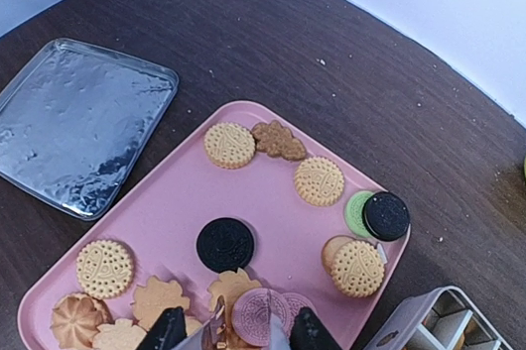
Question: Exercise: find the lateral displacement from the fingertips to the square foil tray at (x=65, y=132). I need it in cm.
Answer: 17.0 cm left

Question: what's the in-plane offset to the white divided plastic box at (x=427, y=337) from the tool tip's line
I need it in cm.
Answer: 14.0 cm right / 11.9 cm down

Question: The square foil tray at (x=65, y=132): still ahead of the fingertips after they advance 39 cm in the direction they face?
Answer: no

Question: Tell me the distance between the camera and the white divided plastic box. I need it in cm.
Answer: about 18.8 cm

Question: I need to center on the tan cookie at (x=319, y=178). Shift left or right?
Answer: right

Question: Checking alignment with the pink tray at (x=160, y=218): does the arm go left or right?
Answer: left

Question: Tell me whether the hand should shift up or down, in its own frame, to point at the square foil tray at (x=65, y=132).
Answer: down

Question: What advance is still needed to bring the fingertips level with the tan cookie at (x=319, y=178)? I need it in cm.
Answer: about 19.7 cm

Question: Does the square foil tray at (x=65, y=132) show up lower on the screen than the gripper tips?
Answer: no

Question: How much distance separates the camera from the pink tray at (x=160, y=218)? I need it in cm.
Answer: about 27.3 cm

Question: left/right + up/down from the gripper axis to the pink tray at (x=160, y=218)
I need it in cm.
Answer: 6.2 cm left / 8.1 cm down

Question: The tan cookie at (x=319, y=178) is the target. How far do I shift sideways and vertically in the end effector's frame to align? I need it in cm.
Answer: 7.6 cm right / 6.3 cm down

